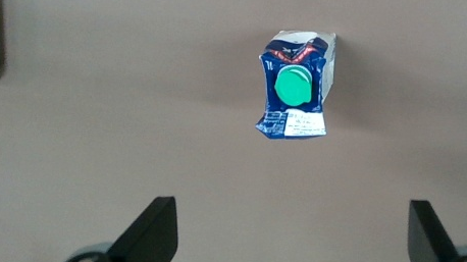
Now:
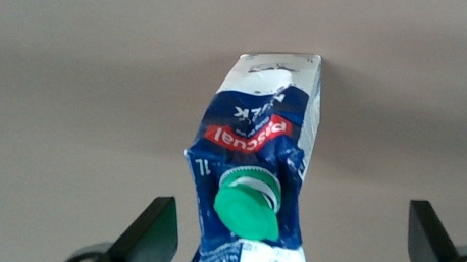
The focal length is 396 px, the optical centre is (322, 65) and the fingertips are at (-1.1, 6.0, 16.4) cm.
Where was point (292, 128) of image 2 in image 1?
[318, 50]
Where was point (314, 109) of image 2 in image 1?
[330, 69]
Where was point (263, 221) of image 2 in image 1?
[303, 90]
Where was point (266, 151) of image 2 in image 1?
[304, 60]
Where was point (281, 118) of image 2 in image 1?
[312, 46]
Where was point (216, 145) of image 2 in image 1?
[276, 56]
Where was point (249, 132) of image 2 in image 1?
[292, 57]
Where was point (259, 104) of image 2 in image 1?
[297, 47]
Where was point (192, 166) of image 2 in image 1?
[263, 64]
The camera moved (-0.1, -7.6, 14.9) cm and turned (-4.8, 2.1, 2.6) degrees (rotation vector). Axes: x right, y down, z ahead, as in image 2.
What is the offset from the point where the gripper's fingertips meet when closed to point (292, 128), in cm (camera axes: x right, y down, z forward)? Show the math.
Same point in image 1: (318, 50)
Lens distortion: small
Without the rotation = (318, 50) rotated by (4.8, -2.1, -2.6) degrees = (302, 17)
Shift in y = 17 − 128 = -111 px
Pixels from centre = 17 − 65 = -48 px
Depth = (focal length × move down − pixels from centre × move ahead) / shift = (396 × (-7.6) − (-48) × 14.9) / (-111) = (-3009.6 − (-715.2)) / (-111) = -2294.4 / (-111) = 20.7 cm
Right of the camera = (x − centre x) × depth / focal length = (292 − 322) × 20.7 / 396 = -1.6 cm
Down from the camera = (y − centre y) × depth / focal length = (128 − 65) × 20.7 / 396 = 3.3 cm
Offset = (right, down, depth) − fingertips = (-1.6, 3.3, 20.7) − (-1.1, 6.0, 16.4) = (-0.5, -2.7, 4.3) cm
Would the fingertips close on that exact spot? no
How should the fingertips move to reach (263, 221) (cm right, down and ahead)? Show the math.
Same point in image 1: (303, 90)
Lens distortion: small
Without the rotation = (303, 90) rotated by (4.8, -2.1, -2.6) degrees = (289, 58)
Shift in y = 58 − 221 = -163 px
Pixels from centre = 58 − 65 = -7 px
Depth = (focal length × move down − pixels from centre × move ahead) / shift = (396 × (-7.6) − (-7) × 14.9) / (-163) = (-3009.6 − (-104.3)) / (-163) = -2905.3 / (-163) = 17.8 cm
Right of the camera = (x − centre x) × depth / focal length = (263 − 322) × 17.8 / 396 = -2.7 cm
Down from the camera = (y − centre y) × depth / focal length = (221 − 65) × 17.8 / 396 = 7.0 cm
Offset = (right, down, depth) − fingertips = (-2.7, 7.0, 17.8) − (-1.1, 6.0, 16.4) = (-1.6, 1.0, 1.4) cm
Would the fingertips close on that exact spot? maybe
